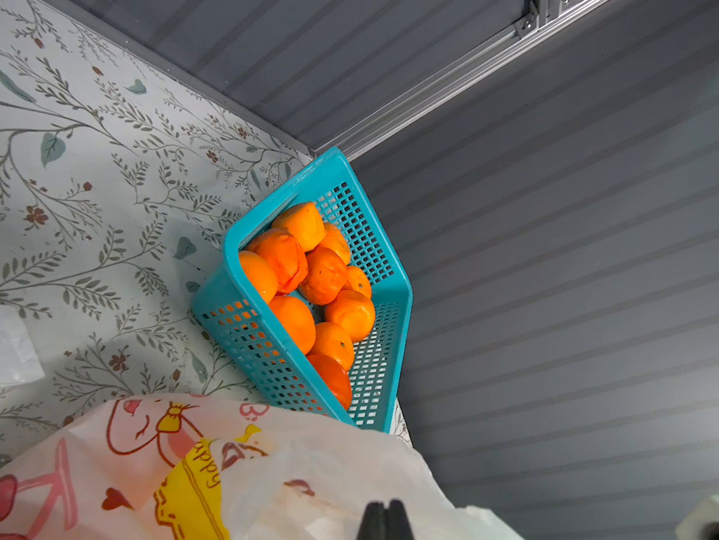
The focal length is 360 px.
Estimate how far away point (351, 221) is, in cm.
58.4
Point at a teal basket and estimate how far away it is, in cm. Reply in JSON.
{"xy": [394, 308], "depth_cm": 59.4}
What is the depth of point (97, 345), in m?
0.268
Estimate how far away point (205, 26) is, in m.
0.420
